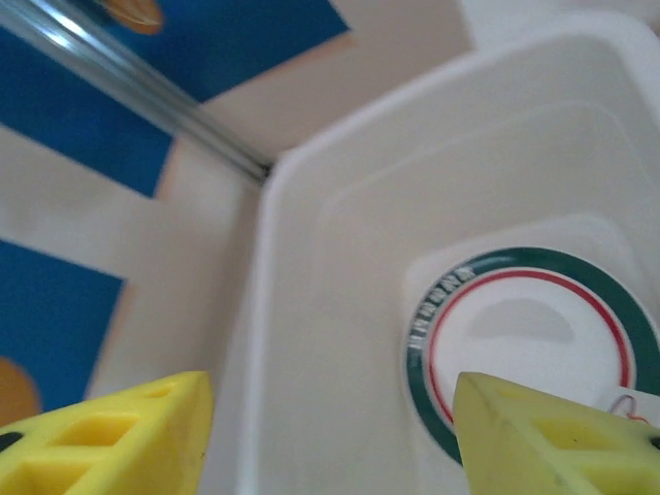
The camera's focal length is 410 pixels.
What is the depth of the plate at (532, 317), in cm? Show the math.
True size ~ 18.0 cm
Opposite edges: (405, 380), (636, 301)
Size in the image = sqrt((636 - 405)**2 + (380 - 301)**2) = 244 px
Depth = focal length * true size / size in the image = 410 * 18.0 / 244 = 30.2 cm
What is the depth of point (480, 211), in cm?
33.9
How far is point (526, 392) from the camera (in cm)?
8.0
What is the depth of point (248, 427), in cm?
23.8
